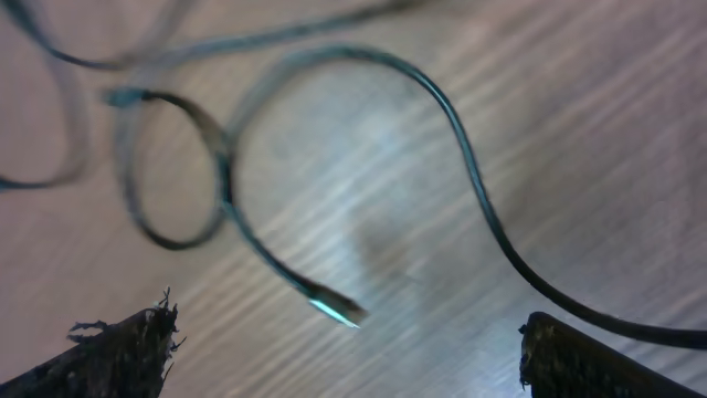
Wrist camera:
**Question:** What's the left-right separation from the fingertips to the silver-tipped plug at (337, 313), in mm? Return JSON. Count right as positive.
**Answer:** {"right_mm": -8}

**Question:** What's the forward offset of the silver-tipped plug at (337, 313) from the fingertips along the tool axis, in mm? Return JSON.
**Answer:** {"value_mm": 88}

